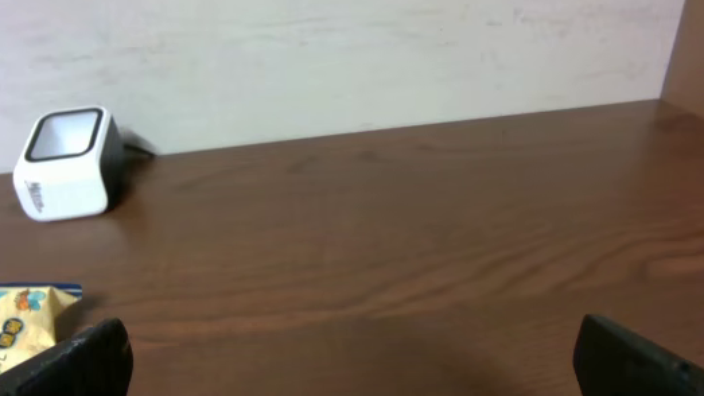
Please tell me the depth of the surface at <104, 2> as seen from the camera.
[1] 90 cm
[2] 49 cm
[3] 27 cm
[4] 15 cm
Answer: 2
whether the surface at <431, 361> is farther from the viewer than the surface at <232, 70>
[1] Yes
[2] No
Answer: 2
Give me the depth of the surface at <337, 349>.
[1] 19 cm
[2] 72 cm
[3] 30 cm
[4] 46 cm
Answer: 3
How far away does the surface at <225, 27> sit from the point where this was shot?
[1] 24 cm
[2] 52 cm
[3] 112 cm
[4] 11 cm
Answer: 2
